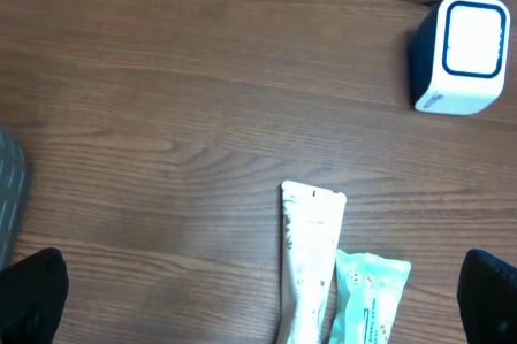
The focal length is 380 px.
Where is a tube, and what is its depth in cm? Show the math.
Pixel: (313, 204)
Opposite edges: (282, 262), (333, 264)
Apparent size = √((333 - 282)² + (264 - 262)²) = 51 px
True size ≈ 5.4 cm
Distance = focal length · true size / apparent size = 380 · 5.4 / 51 = 40.2 cm
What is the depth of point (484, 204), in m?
0.453
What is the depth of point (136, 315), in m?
0.378
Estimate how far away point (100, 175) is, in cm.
41.5
